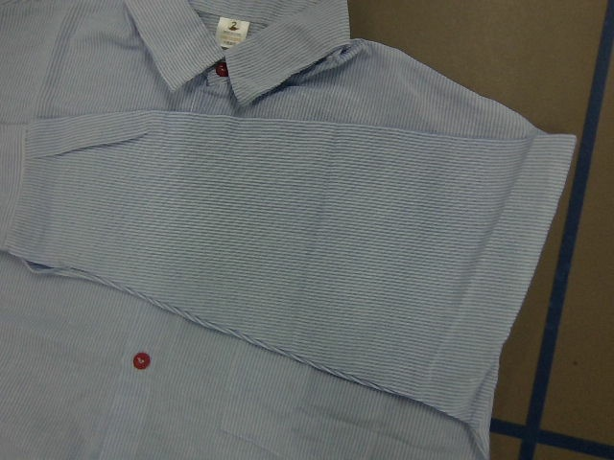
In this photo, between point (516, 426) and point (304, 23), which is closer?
point (516, 426)

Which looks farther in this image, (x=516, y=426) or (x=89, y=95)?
(x=89, y=95)

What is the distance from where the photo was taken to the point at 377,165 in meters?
0.342

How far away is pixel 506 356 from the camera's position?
1.063 ft

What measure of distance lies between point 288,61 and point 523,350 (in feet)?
0.923

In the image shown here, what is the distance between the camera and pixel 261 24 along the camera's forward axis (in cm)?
36.1

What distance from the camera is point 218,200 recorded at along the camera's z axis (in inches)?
13.60

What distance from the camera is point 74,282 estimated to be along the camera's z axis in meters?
0.349

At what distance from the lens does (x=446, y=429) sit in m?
0.319

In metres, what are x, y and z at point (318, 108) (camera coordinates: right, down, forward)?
(0.008, -0.095, 0.350)

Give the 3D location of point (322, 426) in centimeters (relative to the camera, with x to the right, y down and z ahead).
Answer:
(1.1, 14.5, 32.4)

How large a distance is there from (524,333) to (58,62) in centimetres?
42.9

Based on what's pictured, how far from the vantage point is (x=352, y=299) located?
33.1 cm

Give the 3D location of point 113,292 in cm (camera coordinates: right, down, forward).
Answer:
(-15.2, 5.0, 34.6)

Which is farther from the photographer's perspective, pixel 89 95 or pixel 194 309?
pixel 89 95

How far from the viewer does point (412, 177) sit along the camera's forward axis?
13.39 inches

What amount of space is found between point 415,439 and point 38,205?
33.9 cm

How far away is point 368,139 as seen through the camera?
1.126 feet

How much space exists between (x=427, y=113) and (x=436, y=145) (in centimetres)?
2.6

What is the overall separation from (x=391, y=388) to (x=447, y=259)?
0.103 meters

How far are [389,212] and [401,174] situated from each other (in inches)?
1.20
